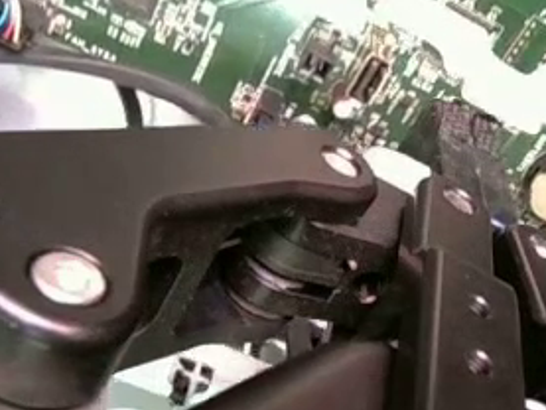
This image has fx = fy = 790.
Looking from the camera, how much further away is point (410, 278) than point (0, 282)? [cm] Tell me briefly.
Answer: Something like 3.0 centimeters.
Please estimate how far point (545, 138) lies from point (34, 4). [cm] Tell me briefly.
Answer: It's about 13.8 centimeters.
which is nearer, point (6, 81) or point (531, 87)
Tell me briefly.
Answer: Point (531, 87) is closer to the camera.
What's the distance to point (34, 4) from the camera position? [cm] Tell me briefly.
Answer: It's about 21.3 centimeters away.
